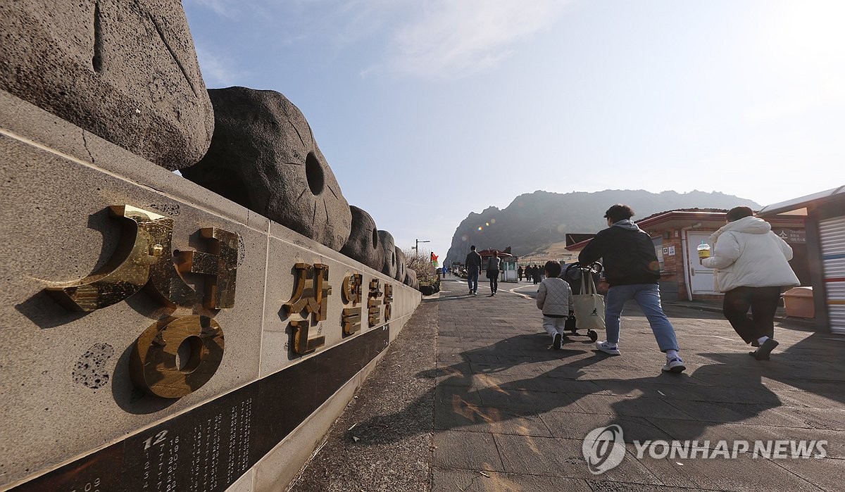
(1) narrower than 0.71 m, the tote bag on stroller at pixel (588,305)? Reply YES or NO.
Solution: YES
